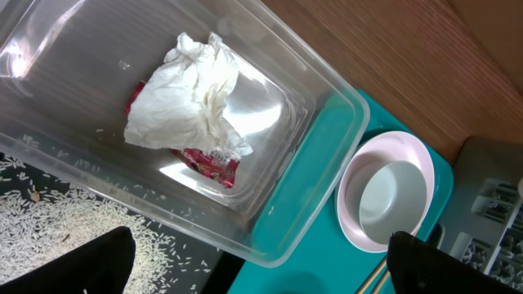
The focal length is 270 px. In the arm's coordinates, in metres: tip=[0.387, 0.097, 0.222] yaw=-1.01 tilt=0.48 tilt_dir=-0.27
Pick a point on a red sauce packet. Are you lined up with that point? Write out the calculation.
Red sauce packet: pixel (216, 167)
Going straight down, the gripper lands at: (195, 155)
Gap right in the picture ≈ 0.023 m
Gap up in the picture ≈ -0.014 m
Picture right, in the arm's axes = (cos(yaw), sin(yaw)) = (cos(-1.01), sin(-1.01)) = (0.532, -0.847)
Picture up, in the arm's axes = (-sin(yaw), cos(yaw)) = (0.847, 0.532)
Move = gap right * picture right + gap up * picture up = 0.023 * (0.532, -0.847) + (-0.014) * (0.847, 0.532) = (0.000, -0.027) m
New position = tip + move = (0.387, 0.097) + (0.000, -0.027) = (0.387, 0.070) m
Distance to move = sqrt(0.000^2 + (-0.027)^2) = 0.027 m
Lined up (within 0.02 m)? 0.027 >= 0.02, so no
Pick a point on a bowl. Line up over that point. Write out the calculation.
Bowl: pixel (393, 202)
Going straight down, the gripper lands at: (195, 155)
Gap right in the picture ≈ 0.302 m
Gap up in the picture ≈ -0.095 m
Picture right, in the arm's axes = (cos(yaw), sin(yaw)) = (cos(-1.01), sin(-1.01)) = (0.532, -0.847)
Picture up, in the arm's axes = (-sin(yaw), cos(yaw)) = (0.847, 0.532)
Move = gap right * picture right + gap up * picture up = 0.302 * (0.532, -0.847) + (-0.095) * (0.847, 0.532) = (0.080, -0.306) m
New position = tip + move = (0.387, 0.097) + (0.080, -0.306) = (0.467, -0.209) m
Distance to move = sqrt(0.080^2 + (-0.306)^2) = 0.316 m
Lined up before the move (within 0.02 m)? 0.316 >= 0.02, so no
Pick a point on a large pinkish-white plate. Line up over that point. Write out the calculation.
Large pinkish-white plate: pixel (395, 146)
Going straight down, the gripper lands at: (195, 155)
Gap right in the picture ≈ 0.295 m
Gap up in the picture ≈ -0.006 m (as if seen from straight overhead; perspective puts the point's pixel above the landing spot)
Picture right, in the arm's axes = (cos(yaw), sin(yaw)) = (cos(-1.01), sin(-1.01)) = (0.532, -0.847)
Picture up, in the arm's axes = (-sin(yaw), cos(yaw)) = (0.847, 0.532)
Move = gap right * picture right + gap up * picture up = 0.295 * (0.532, -0.847) + (-0.006) * (0.847, 0.532) = (0.152, -0.253) m
New position = tip + move = (0.387, 0.097) + (0.152, -0.253) = (0.539, -0.156) m
Distance to move = sqrt(0.152^2 + (-0.253)^2) = 0.295 m
Lined up before the move (within 0.02 m)? 0.295 >= 0.02, so no
